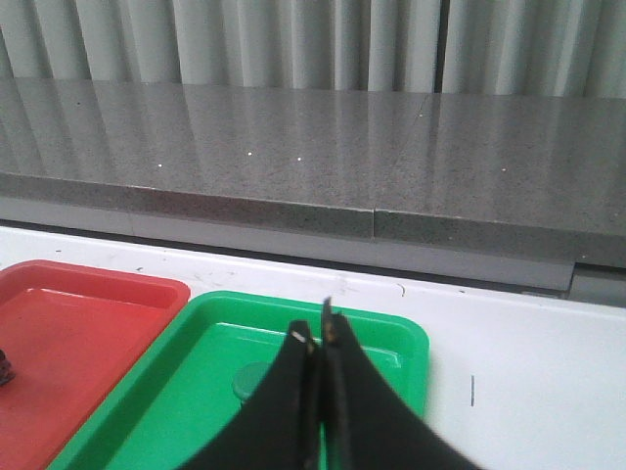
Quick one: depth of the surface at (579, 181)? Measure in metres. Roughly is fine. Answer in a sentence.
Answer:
The surface at (579, 181) lies at roughly 0.63 m from the camera.
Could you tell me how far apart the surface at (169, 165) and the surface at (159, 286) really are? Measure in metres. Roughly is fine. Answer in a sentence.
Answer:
The estimated distance from the surface at (159, 286) to the surface at (169, 165) is 0.24 m.
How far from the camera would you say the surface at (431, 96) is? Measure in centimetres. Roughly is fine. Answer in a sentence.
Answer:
Looking through the camera, the surface at (431, 96) is about 107 cm away.
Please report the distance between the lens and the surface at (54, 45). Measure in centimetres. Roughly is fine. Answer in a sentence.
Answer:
The estimated depth of the surface at (54, 45) from the camera is 124 cm.
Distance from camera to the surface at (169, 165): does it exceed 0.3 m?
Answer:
Yes
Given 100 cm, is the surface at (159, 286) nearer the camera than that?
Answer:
Yes
